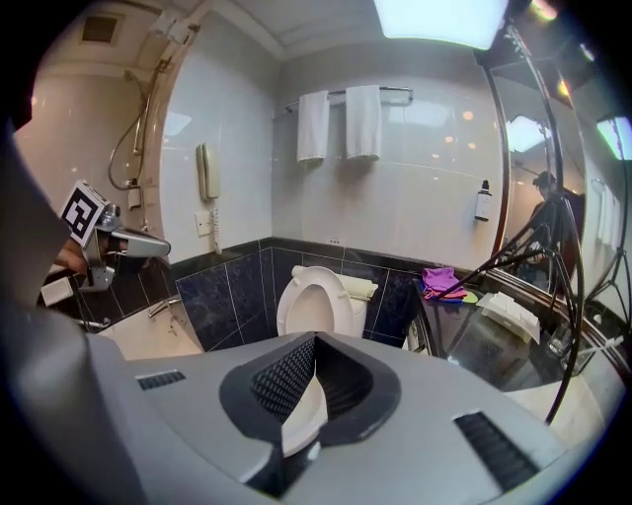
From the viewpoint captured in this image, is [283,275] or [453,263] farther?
[283,275]

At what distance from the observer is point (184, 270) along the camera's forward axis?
45.4 centimetres

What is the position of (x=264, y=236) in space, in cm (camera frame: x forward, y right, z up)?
(84.5, -30.8, 12.2)

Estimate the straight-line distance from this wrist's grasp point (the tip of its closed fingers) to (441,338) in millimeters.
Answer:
419

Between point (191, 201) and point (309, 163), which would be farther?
point (309, 163)

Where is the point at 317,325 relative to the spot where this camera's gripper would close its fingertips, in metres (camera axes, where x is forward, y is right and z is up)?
(0.531, 0.011, -0.259)

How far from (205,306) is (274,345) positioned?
0.683 m

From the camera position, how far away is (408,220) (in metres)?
0.573

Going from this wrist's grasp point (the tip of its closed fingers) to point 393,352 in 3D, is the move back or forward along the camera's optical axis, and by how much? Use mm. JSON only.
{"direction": "back", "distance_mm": 36}

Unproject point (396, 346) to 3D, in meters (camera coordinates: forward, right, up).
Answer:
(0.750, 0.476, -0.536)

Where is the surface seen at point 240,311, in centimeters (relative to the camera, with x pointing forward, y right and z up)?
(75.6, -42.6, -30.4)

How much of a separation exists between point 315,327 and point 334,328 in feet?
0.351

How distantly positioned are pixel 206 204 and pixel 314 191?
48.9 centimetres

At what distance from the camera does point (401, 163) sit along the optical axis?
517mm

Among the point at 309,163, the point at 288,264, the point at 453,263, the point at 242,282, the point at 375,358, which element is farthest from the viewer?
the point at 288,264

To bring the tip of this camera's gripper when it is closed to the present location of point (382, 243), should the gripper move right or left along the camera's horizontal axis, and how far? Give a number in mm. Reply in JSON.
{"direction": "right", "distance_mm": 308}

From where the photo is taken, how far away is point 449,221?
1.629 feet

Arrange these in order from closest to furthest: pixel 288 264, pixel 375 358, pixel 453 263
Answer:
pixel 375 358
pixel 453 263
pixel 288 264

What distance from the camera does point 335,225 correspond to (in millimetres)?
718

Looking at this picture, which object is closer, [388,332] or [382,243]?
[382,243]

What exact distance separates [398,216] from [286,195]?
22.68 inches

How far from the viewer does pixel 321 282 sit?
0.608 m

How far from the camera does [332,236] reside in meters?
0.741

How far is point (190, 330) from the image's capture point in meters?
0.539

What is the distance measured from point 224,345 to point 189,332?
0.200m

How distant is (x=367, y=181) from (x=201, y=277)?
81.9cm

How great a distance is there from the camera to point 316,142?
21.36 inches
